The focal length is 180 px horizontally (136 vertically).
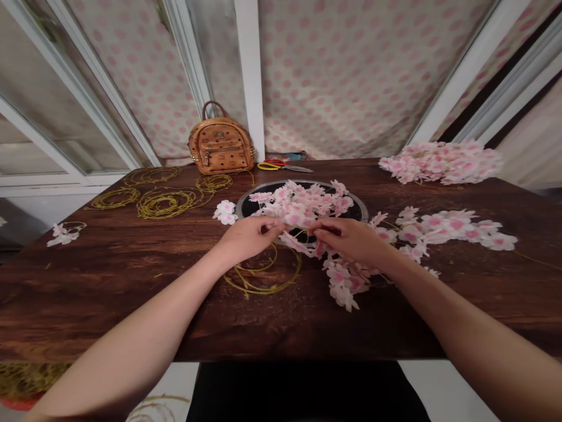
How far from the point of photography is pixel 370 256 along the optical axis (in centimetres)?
23.9

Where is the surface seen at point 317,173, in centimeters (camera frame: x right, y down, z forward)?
(11.6, -16.2, 61.9)

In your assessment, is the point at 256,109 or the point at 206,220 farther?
the point at 256,109

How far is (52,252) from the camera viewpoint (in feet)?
1.053

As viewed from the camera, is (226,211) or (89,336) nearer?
(89,336)

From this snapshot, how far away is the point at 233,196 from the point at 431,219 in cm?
44.2

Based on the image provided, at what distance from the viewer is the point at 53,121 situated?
1.849 ft

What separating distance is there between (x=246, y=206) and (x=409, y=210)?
0.363 metres

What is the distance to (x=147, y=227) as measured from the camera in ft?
1.272

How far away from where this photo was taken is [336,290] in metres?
0.259

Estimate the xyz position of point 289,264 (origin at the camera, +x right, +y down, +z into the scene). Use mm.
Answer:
(12, 124, 329)

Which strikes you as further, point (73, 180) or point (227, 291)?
point (73, 180)

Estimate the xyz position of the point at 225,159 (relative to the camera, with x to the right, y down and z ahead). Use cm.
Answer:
(-17.8, -21.4, 55.3)

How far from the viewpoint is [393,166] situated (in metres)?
0.555

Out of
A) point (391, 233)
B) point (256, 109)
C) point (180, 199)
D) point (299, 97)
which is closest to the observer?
point (391, 233)

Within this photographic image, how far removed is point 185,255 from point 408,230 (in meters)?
0.425

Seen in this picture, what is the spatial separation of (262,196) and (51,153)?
2.876 ft

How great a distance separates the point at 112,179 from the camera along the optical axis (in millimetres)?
715

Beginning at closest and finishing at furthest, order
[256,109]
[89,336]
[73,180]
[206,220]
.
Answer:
[89,336]
[206,220]
[256,109]
[73,180]

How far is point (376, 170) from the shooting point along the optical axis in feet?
2.112

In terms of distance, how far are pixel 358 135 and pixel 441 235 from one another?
2.048 feet

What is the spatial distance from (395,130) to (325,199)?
64.4cm

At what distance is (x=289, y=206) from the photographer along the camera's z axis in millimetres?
393
